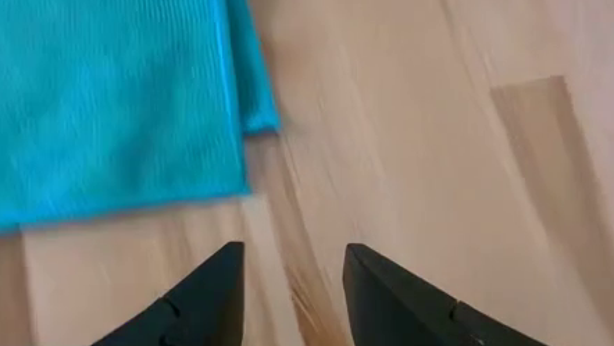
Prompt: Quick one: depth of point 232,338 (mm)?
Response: 80

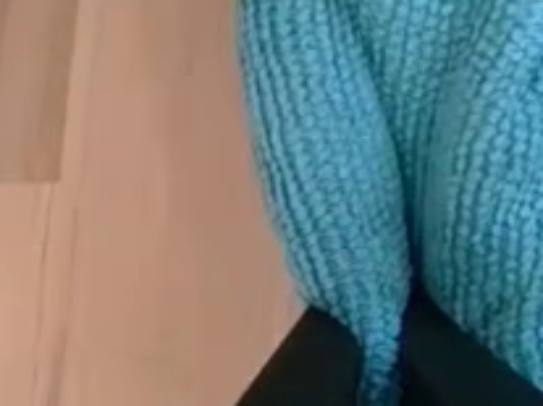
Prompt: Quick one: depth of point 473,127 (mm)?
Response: 101

